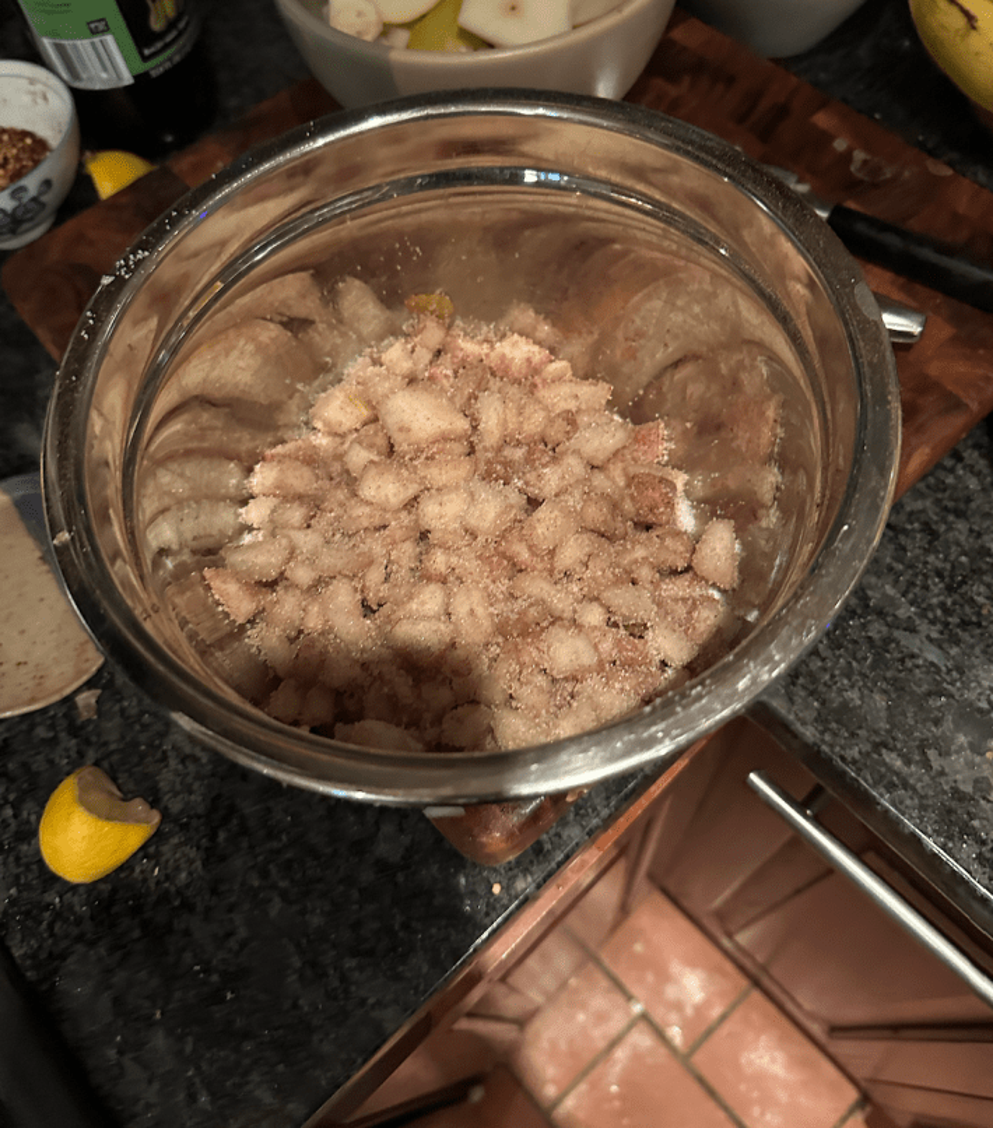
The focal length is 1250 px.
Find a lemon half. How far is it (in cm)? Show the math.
Position in the image: (93, 826)
Edges: (42, 854), (143, 800)
Apparent size = √((143 - 42)² + (854 - 800)²) = 115 px
Physical size ≈ 4.9 cm
Depth = focal length × physical size / apparent size = 1250 × 4.9 / 115 = 53.3 cm
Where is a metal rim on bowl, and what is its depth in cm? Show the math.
Position in the image: (526, 762)
Edges: (65, 573), (897, 434)
Apparent size = √((897 - 65)² + (573 - 434)²) = 844 px
Physical size ≈ 29.9 cm
Depth = focal length × physical size / apparent size = 1250 × 29.9 / 844 = 44.3 cm
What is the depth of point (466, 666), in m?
0.543
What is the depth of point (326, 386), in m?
0.623
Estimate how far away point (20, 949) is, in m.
0.535
